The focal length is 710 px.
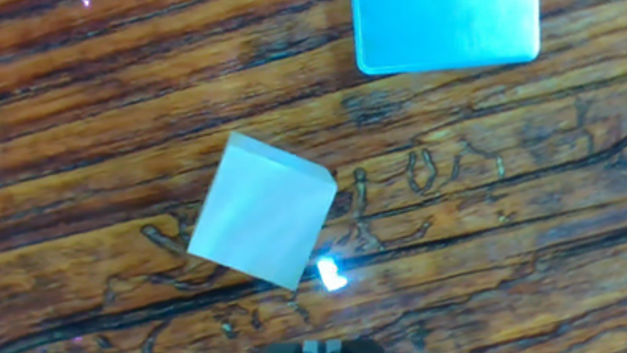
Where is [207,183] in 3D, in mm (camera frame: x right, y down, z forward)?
(-62, 4, 413)

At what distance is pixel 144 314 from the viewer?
42.3 cm

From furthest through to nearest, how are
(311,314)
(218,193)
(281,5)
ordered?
(311,314)
(281,5)
(218,193)

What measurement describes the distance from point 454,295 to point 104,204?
0.711 feet

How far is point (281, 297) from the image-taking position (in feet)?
1.41

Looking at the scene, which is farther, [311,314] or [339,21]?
[311,314]

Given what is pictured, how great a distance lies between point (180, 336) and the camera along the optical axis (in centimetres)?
42.8

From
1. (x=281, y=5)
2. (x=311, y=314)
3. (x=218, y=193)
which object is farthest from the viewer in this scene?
(x=311, y=314)

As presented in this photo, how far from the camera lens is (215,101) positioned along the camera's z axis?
0.41 meters

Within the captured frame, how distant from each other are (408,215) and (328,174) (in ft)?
0.21

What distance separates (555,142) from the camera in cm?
42.8

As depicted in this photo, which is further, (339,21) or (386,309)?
(386,309)

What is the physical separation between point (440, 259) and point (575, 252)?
0.09 meters

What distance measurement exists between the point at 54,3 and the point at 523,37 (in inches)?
10.21

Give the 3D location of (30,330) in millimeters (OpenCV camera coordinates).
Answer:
(-164, 89, 419)

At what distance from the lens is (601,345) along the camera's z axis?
455 mm

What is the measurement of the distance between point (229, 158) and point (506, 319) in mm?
213

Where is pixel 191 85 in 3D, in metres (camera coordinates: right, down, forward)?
(-0.069, -0.051, 0.402)

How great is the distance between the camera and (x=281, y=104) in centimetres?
40.9

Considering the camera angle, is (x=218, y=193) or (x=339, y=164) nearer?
(x=218, y=193)

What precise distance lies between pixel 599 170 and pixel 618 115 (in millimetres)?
35

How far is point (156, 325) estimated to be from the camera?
1.396 ft

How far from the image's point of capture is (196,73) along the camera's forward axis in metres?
0.40
